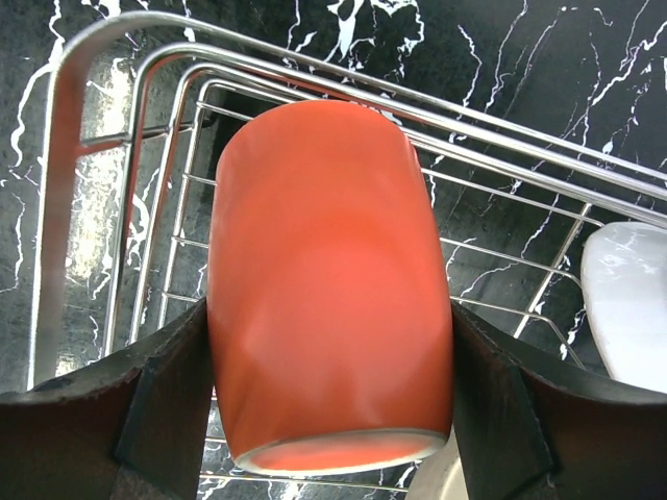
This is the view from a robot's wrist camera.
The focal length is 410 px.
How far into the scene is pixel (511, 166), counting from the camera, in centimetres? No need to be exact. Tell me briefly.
The distance from the camera to pixel (511, 166) is 22 centimetres.
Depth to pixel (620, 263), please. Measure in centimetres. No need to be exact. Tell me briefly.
From the lens, pixel (620, 263) is about 17 centimetres away.
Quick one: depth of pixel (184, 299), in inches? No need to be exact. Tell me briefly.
Measured from the camera, pixel (184, 299) is 9 inches away.
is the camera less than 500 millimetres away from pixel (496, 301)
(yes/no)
Yes
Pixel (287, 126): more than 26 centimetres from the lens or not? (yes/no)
No
